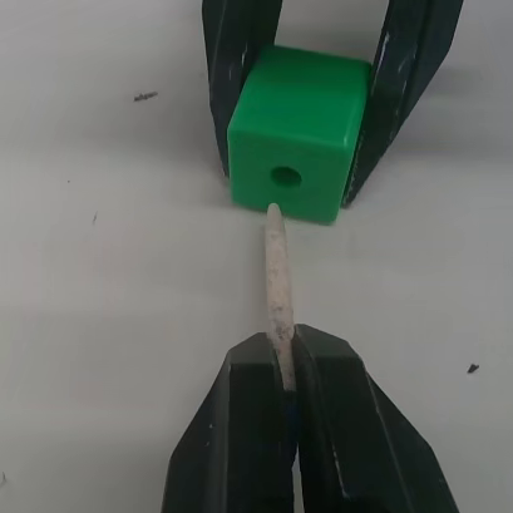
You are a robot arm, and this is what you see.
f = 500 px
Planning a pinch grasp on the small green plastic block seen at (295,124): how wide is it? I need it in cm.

2.7

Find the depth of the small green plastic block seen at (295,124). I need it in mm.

107

